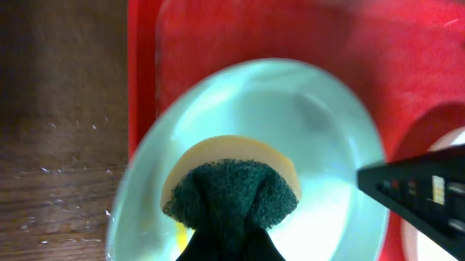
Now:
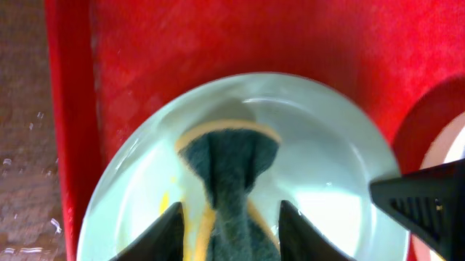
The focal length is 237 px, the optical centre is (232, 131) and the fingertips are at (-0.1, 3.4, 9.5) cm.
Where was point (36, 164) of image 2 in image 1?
[99, 162]
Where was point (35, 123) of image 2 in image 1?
[101, 124]
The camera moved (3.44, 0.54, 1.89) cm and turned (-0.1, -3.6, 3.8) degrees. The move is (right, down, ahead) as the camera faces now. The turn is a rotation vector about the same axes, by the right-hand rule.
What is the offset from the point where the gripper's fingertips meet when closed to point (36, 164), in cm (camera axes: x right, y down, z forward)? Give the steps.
Same point in image 1: (99, 162)
Lens distortion: small
With the camera's turn undone = (99, 162) rotated by (0.1, 3.6, -3.8) degrees = (120, 169)
Parallax in x = 120 - 36 = 84 px
Pixels from centre = 120 - 232 = -112 px
Depth = (focal length * move right - pixels from centre * move ahead) / parallax = (237 * 3.44 - (-112) * 1.89) / 84 = (815.28 - (-211.68)) / 84 = 1026.96 / 84 = 12.2 cm
Right of the camera ≈ -10.2 cm
Down from the camera ≈ 1.8 cm
From the fingertips = (right, down, depth) - fingertips = (-10.2, 1.8, 12.2) - (-0.1, 3.4, 9.5) = (-10.1, -1.6, 2.7) cm
Would the fingertips close on that exact spot? no
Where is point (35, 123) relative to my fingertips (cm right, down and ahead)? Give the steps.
Same point in image 1: (101, 124)
Lens distortion: small
With the camera's turn undone = (101, 124) rotated by (0.1, 3.6, -3.8) degrees = (120, 132)
Parallax in x = 120 - 35 = 85 px
Pixels from centre = 120 - 232 = -112 px
Depth = (focal length * move right - pixels from centre * move ahead) / parallax = (237 * 3.44 - (-112) * 1.89) / 85 = (815.28 - (-211.68)) / 85 = 1026.96 / 85 = 12.1 cm
Right of the camera = (x - centre x) * depth / focal length = (35 - 232) * 12.1 / 237 = -10.1 cm
Down from the camera = (y - centre y) * depth / focal length = (123 - 131) * 12.1 / 237 = -0.4 cm
From the fingertips = (right, down, depth) - fingertips = (-10.1, -0.4, 12.1) - (-0.1, 3.4, 9.5) = (-10.0, -3.8, 2.6) cm
Would the fingertips close on that exact spot? no
